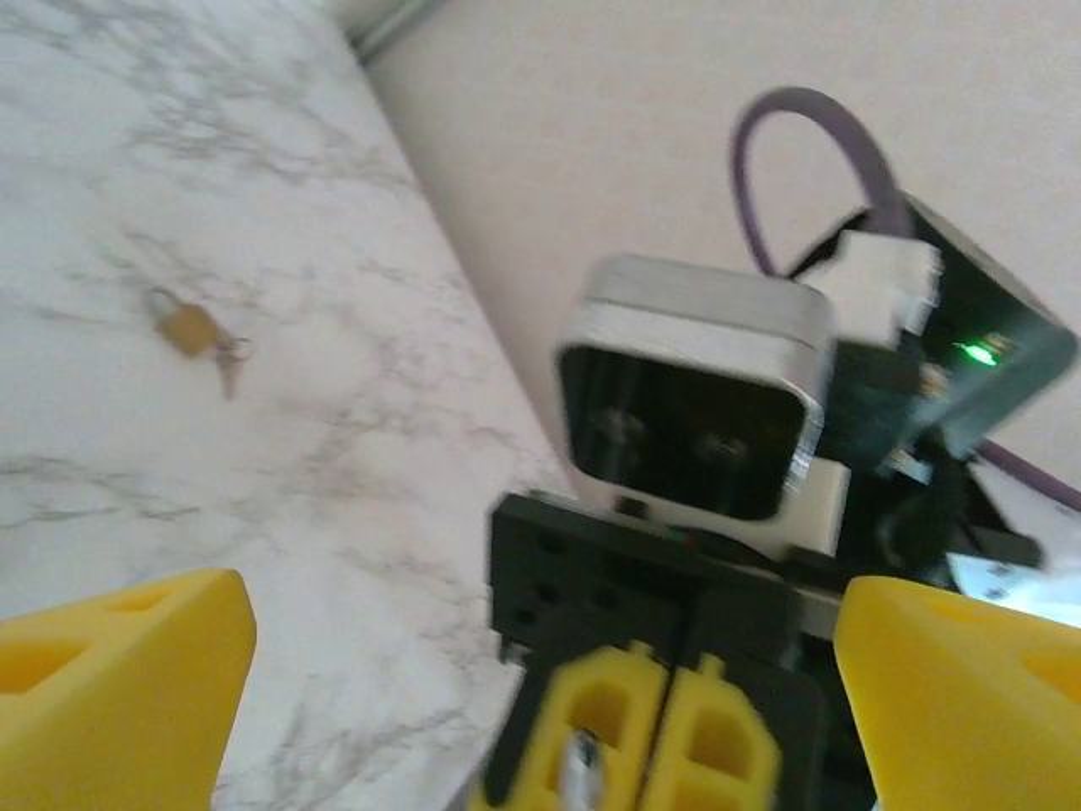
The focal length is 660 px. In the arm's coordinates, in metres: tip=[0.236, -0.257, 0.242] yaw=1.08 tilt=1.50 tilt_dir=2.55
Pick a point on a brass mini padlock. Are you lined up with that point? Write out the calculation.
Brass mini padlock: pixel (183, 326)
Going straight down, the gripper lands: left of the image
Error right in the image ≈ -0.035 m (measured in the arm's xy plane; from this camera angle, the point appears right of the landing spot)
Error up in the image ≈ 0.249 m
Image right, in the arm's axes = (cos(yaw), sin(yaw)) = (cos(1.08), sin(1.08)) = (0.471, 0.882)
Image up, in the arm's axes = (-sin(yaw), cos(yaw)) = (-0.882, 0.471)
Move = error right × image right + error up × image up = -0.035 × (0.471, 0.882) + 0.249 × (-0.882, 0.471) = (-0.236, 0.086) m
Target = tip + move = (0.236, -0.257) + (-0.236, 0.086) = (0.000, -0.171) m
Distance to move = √((-0.236)² + 0.086²) = 0.251 m
Lined up (within 0.02 m)? 0.251 ≥ 0.02, so no
